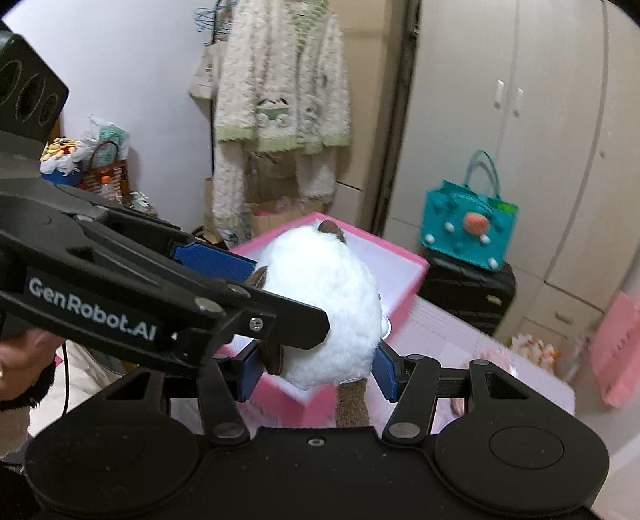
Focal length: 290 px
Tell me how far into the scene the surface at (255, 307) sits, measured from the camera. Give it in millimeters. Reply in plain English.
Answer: In this image, the depth of the surface at (255, 307) is roughly 94 mm.
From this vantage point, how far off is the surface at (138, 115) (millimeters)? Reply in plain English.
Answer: Seen from the camera, the surface at (138, 115) lies at a depth of 1050 mm.
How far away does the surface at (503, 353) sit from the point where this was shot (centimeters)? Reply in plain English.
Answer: The surface at (503, 353) is at a depth of 41.6 cm.
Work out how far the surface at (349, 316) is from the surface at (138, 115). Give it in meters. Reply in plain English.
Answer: The surface at (349, 316) and the surface at (138, 115) are 1.459 m apart.
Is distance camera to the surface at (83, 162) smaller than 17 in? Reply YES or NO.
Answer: NO.
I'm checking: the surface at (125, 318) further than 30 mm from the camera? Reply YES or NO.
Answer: YES.
